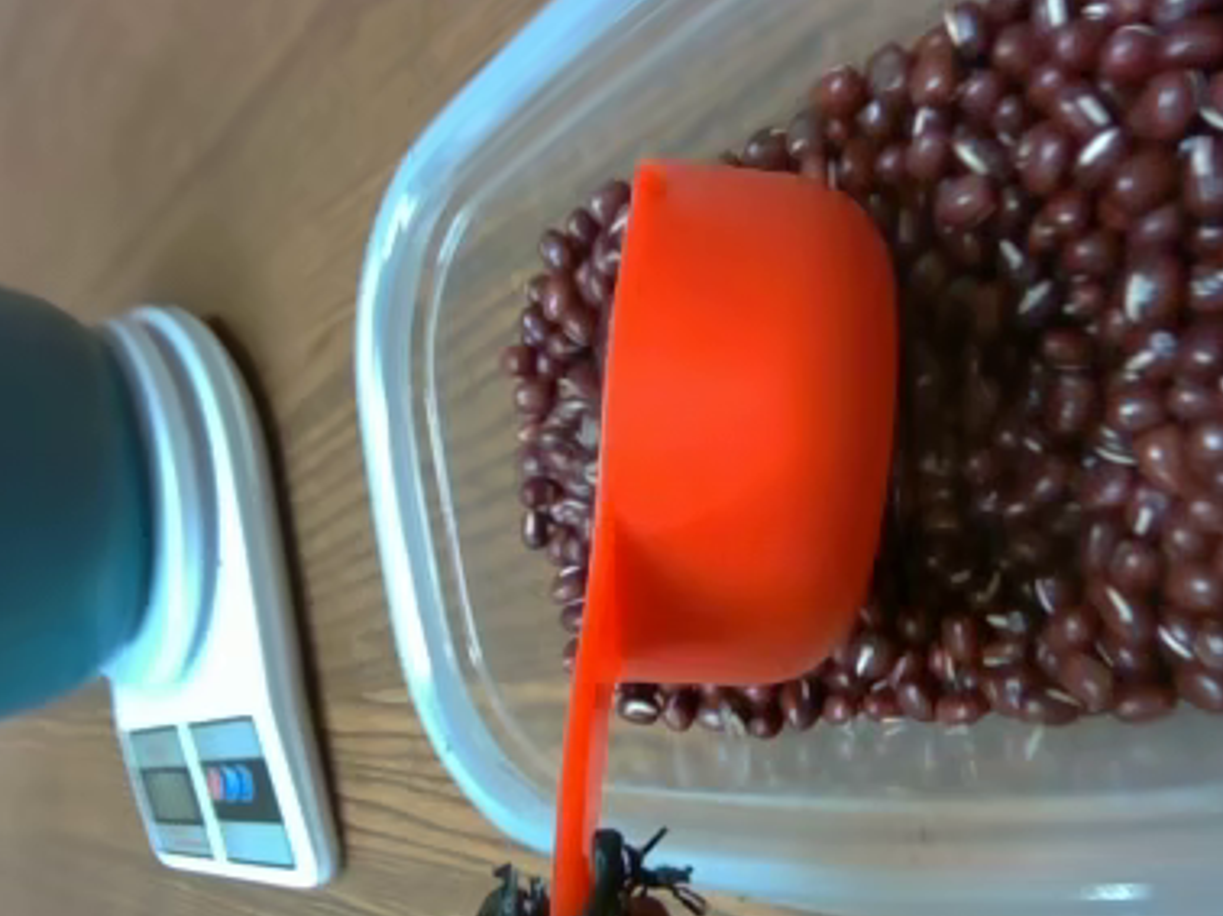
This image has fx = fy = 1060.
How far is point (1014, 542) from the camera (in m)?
0.14
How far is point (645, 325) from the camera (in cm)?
11.0
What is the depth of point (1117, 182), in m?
0.12
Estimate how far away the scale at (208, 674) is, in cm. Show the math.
Actual size ≈ 21.5 cm
Edges: (141, 308), (243, 878)
Size in the image = √((243 − 141)² + (878 − 308)²) = 579 px
Distance = focal length × actual size ÷ size in the image = 1060 × 21.5 ÷ 579 = 39.4 cm
